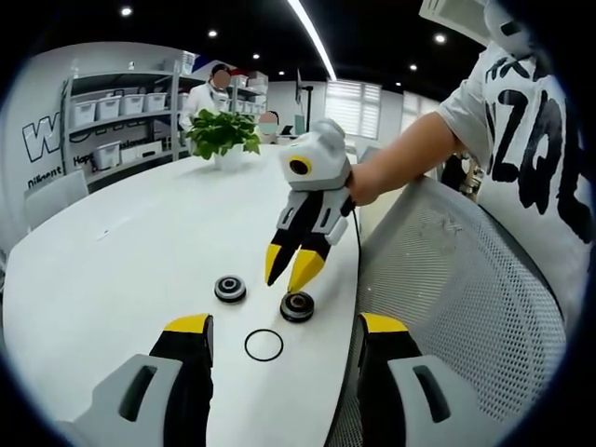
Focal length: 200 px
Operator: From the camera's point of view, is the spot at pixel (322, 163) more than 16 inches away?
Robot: no
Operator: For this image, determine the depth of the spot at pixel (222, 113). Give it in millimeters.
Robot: I'd say 752 millimeters.
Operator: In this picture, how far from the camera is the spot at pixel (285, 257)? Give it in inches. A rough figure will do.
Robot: I'd say 9 inches.
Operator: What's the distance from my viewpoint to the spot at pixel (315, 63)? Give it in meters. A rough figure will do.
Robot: That's 3.76 meters.
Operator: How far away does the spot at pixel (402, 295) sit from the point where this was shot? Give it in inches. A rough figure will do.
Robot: The spot at pixel (402, 295) sits about 9 inches away.
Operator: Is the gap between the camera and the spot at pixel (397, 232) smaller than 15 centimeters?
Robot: no
